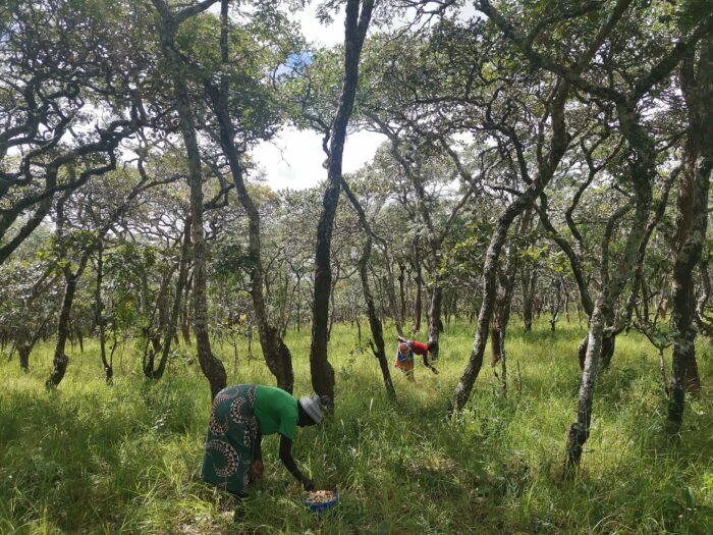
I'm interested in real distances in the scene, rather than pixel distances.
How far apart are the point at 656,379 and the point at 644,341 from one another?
20.5 ft

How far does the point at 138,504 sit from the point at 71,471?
3.87 ft

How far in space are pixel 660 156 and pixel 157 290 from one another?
11.4 meters

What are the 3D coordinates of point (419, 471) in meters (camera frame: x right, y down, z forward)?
(0.73, 2.37, 4.53)

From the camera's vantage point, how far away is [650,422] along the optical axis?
203 inches

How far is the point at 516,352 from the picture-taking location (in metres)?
10.6

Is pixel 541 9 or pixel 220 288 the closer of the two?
pixel 541 9

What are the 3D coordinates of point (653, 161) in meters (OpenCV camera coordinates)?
(2.87, -1.02, 3.77)

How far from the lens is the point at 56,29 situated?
705 cm

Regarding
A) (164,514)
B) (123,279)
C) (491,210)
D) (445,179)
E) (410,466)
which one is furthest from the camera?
(445,179)

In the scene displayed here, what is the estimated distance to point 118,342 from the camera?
9.08m

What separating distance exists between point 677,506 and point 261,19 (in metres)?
8.77

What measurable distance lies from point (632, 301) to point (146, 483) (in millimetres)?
6412

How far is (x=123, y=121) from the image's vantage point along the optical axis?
8352 mm

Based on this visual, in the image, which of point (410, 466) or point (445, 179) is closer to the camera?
point (410, 466)

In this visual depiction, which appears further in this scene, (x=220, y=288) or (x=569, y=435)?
(x=220, y=288)

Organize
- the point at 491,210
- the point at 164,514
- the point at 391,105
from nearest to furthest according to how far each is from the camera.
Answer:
the point at 164,514 < the point at 391,105 < the point at 491,210

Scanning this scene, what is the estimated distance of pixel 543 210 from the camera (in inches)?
296

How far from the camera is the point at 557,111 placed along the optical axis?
558 centimetres

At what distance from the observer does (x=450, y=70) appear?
7.25 meters

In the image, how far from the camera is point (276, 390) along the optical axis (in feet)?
12.7

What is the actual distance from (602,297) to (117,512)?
536 cm

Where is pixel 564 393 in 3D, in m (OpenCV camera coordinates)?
(3.62, 2.20, 6.77)
